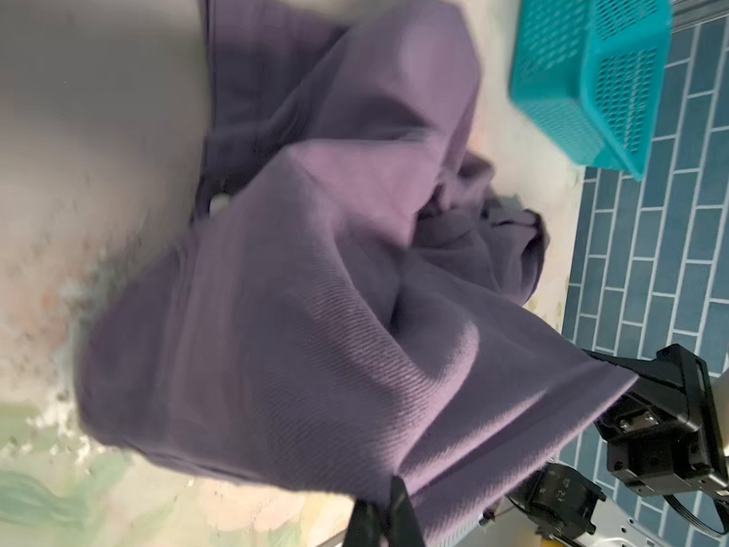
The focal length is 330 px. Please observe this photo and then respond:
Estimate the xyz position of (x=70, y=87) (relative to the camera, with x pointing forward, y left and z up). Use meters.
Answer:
(0.191, 0.156, 0.092)

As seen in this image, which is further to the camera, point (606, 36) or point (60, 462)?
point (606, 36)

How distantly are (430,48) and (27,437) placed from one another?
13.19 inches

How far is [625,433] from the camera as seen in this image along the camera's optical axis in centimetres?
23.2

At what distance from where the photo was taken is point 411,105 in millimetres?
227

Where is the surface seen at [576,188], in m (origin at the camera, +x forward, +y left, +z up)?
(0.698, -0.456, 0.167)

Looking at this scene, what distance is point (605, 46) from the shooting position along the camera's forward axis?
2.013 feet

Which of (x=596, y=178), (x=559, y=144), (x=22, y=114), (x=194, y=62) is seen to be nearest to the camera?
(x=22, y=114)

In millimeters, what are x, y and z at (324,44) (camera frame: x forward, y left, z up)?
(272, 30, 166)

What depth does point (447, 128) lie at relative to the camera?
249 millimetres

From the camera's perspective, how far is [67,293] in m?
0.20

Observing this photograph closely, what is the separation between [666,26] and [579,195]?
27.8cm

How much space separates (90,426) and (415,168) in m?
0.25

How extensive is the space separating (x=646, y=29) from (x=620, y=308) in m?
0.48

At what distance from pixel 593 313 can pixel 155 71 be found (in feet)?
2.79

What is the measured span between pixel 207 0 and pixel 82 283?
0.594 feet

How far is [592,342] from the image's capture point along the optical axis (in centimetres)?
72.8

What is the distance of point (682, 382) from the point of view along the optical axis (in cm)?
22.6

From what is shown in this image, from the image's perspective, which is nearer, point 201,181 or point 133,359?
point 133,359

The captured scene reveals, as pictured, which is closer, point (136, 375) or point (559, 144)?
point (136, 375)

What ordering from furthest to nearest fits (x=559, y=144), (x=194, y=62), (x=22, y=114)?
(x=559, y=144) → (x=194, y=62) → (x=22, y=114)

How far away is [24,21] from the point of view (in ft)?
0.59

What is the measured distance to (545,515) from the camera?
450 mm
